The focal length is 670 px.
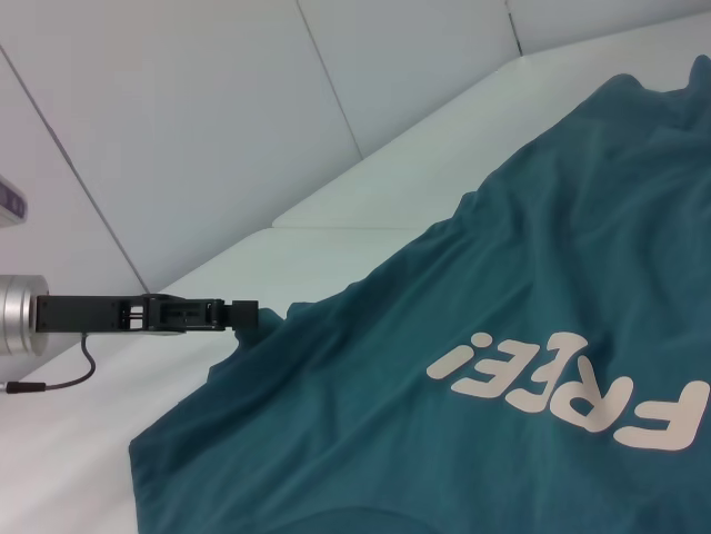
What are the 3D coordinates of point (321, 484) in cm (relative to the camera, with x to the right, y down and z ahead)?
(-2.2, 11.6, 36.6)

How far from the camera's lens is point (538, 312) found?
43.2 cm

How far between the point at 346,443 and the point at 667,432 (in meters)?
0.171

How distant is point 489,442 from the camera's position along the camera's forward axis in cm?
34.4

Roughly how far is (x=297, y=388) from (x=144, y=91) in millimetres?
534

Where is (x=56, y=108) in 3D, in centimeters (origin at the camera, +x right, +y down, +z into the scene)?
(-35.4, -18.7, 78.8)

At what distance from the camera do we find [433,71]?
3.578ft

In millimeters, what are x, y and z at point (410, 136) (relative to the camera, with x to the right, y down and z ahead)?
(74, -204, 1024)

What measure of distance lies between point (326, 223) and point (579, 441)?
532mm

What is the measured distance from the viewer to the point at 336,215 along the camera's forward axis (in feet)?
2.695

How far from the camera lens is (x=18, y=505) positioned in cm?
50.0

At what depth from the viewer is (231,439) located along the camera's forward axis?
441 millimetres

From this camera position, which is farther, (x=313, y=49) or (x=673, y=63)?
(x=313, y=49)

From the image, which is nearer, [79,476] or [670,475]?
[670,475]

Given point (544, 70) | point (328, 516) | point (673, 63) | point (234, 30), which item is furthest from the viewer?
point (544, 70)

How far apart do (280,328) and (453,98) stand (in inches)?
28.67

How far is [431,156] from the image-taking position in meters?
0.874

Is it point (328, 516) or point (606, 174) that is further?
point (606, 174)

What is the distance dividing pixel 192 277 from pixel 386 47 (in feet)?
1.541

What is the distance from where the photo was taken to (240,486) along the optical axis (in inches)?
15.54

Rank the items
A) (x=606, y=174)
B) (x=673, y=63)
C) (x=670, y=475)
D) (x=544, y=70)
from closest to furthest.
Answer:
(x=670, y=475)
(x=606, y=174)
(x=673, y=63)
(x=544, y=70)

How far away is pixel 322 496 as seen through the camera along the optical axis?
357 millimetres

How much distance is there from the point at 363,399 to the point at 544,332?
0.390 feet
